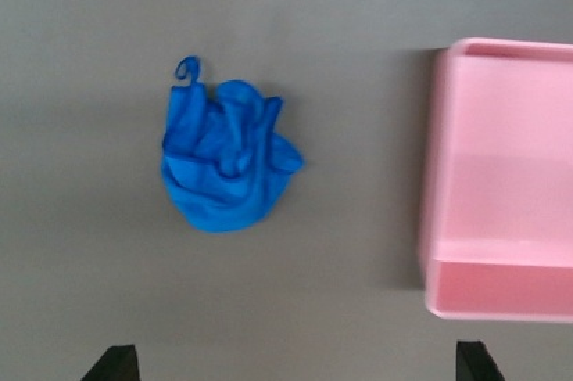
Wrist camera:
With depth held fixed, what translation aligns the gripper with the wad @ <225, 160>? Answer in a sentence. Move 8.7 cm to the left and 1.8 cm up.
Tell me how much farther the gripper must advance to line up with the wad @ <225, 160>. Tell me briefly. 34.2 cm along the approach axis.
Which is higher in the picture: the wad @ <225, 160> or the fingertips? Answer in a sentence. The wad @ <225, 160> is higher in the picture.
